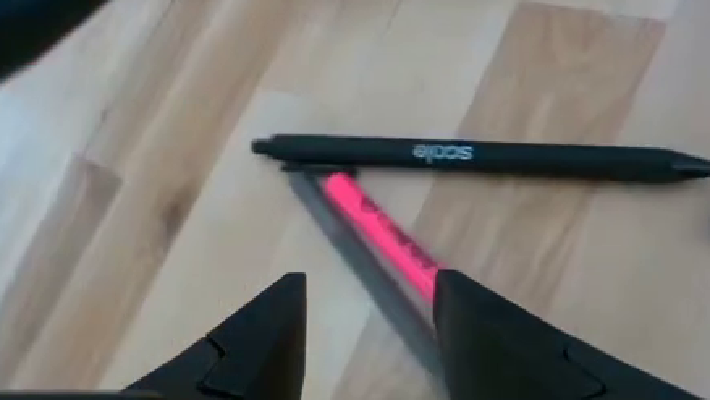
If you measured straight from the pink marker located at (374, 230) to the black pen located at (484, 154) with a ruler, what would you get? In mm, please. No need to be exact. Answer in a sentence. A string stretched from the pink marker located at (374, 230) to the black pen located at (484, 154) would measure 42mm.
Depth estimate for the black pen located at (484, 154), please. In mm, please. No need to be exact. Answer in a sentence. From the viewpoint of this photo, the black pen located at (484, 154) is 164mm away.
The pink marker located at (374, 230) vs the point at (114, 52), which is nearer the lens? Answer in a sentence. From the camera's viewpoint, the closer of the pink marker located at (374, 230) and the point at (114, 52) is the pink marker located at (374, 230).
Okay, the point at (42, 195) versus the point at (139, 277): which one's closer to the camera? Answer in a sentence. From the camera's viewpoint, the closer of the point at (42, 195) and the point at (139, 277) is the point at (139, 277).
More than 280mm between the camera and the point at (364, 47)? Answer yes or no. no
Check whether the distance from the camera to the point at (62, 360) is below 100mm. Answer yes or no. no
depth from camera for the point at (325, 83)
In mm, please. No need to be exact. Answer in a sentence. In camera coordinates, the point at (325, 83) has a depth of 204mm.
